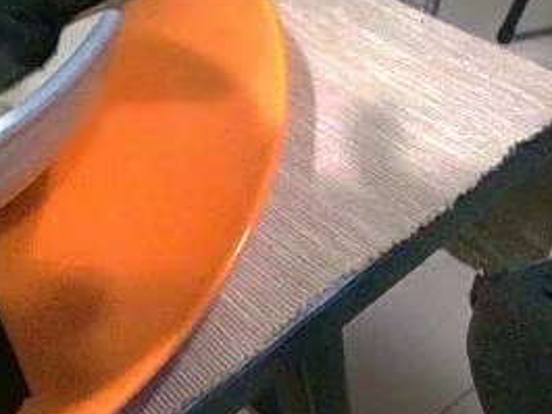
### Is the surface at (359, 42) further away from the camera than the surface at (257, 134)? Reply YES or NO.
YES.

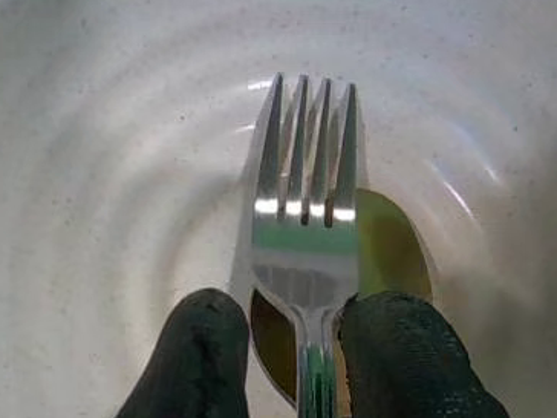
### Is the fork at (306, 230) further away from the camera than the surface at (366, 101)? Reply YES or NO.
NO.

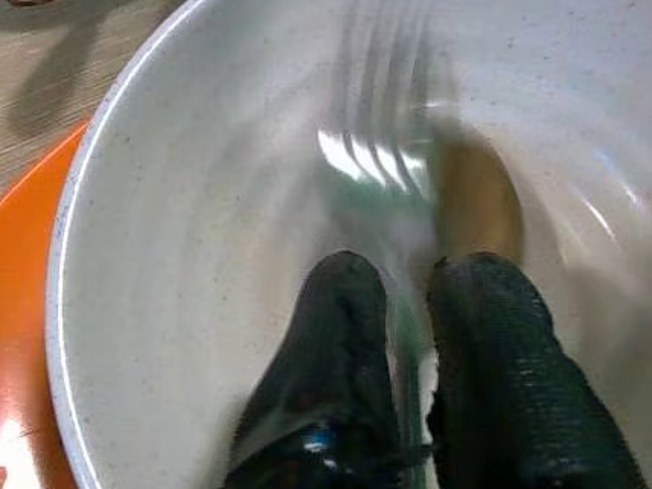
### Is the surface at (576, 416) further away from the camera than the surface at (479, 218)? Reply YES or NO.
NO.

